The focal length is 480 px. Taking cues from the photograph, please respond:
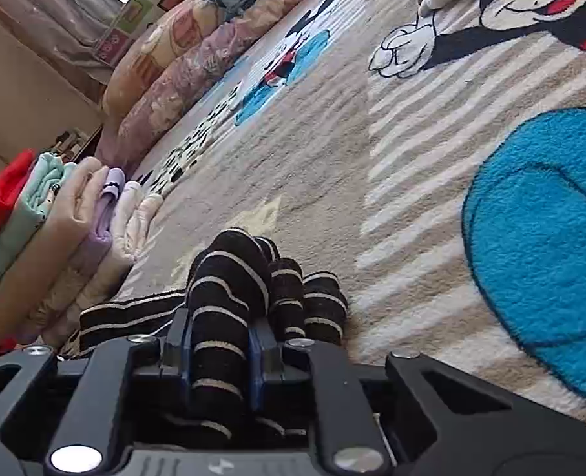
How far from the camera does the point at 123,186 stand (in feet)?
2.149

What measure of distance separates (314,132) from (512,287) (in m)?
0.250

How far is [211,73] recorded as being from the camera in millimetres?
1212

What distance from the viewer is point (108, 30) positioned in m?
1.617

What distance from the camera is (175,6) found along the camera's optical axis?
4.668 ft

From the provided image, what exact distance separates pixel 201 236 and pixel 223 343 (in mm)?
319

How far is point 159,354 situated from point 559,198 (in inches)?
5.01

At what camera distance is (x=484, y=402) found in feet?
0.245

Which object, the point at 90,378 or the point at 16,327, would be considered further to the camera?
the point at 16,327

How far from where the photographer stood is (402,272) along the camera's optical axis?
18.2 cm

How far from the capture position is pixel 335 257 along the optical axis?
23.2 cm

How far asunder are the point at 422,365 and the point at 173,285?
1.067ft

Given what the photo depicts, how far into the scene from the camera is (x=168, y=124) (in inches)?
53.21

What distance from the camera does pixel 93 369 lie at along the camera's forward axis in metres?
0.077

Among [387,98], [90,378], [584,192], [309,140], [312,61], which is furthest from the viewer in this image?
[312,61]

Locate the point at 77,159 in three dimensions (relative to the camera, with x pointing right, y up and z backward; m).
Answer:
(-0.880, 0.322, -1.825)

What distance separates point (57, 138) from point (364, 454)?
90.56 inches

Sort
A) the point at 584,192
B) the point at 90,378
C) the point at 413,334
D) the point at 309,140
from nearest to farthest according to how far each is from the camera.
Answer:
the point at 90,378
the point at 584,192
the point at 413,334
the point at 309,140

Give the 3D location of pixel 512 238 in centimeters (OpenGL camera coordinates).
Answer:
(7.2, -0.1, -14.6)

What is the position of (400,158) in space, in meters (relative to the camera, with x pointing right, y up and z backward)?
(0.056, 0.040, -0.240)

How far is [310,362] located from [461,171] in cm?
13.3

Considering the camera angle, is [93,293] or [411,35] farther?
[93,293]

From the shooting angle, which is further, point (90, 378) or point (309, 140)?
point (309, 140)
